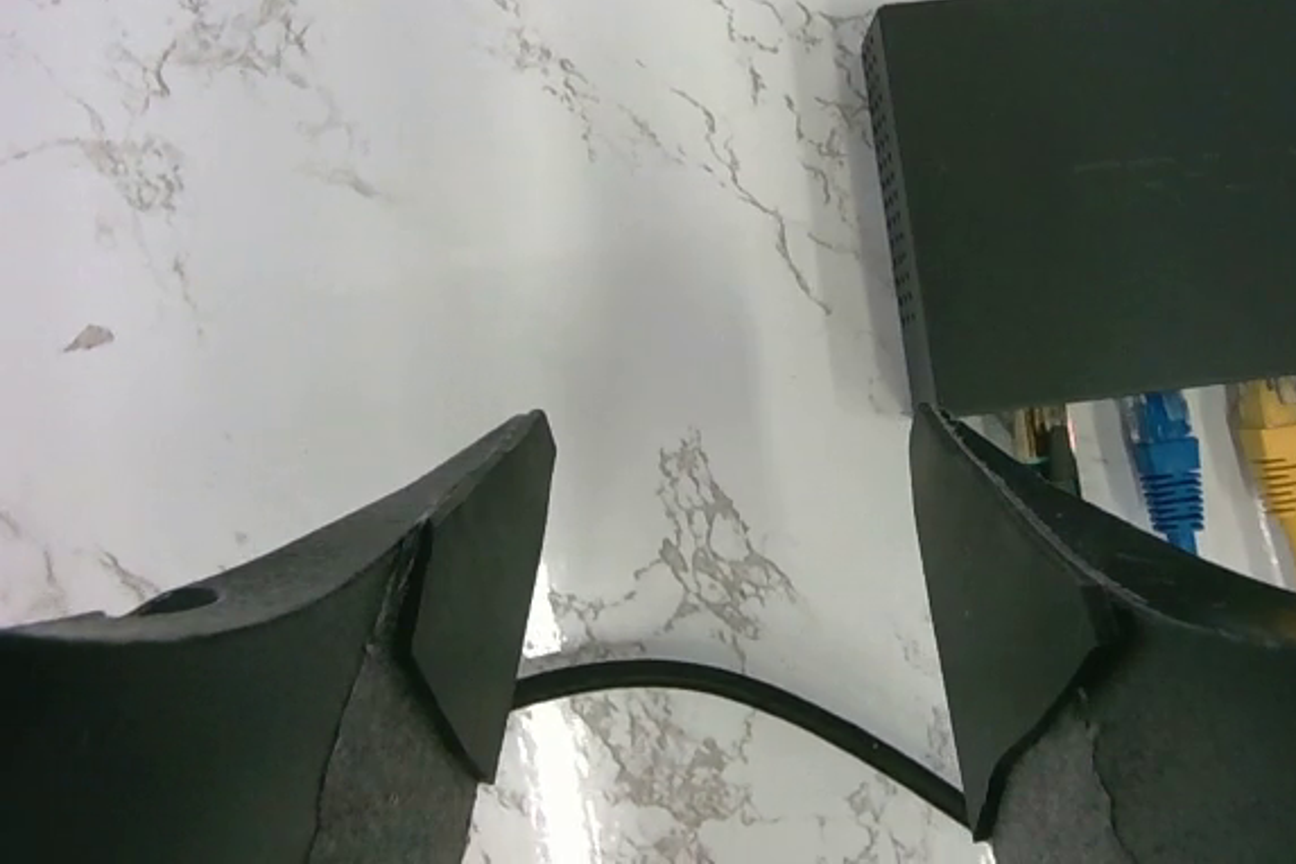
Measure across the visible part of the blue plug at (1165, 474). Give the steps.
Real size ~ 1.4 cm
Endpoints: (1138, 480), (1199, 467)
Size in pixels = sqrt((1199 - 1138)**2 + (480 - 467)**2) = 62 px
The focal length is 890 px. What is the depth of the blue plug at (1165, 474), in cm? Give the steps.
Depth = focal length * real size / size in pixels = 890 * 1.4 / 62 = 20.1 cm
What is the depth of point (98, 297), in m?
0.22
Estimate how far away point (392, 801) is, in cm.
8.2
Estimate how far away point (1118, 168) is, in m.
0.21
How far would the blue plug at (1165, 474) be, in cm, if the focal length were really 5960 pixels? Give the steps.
Depth = focal length * real size / size in pixels = 5960 * 1.4 / 62 = 134.6 cm
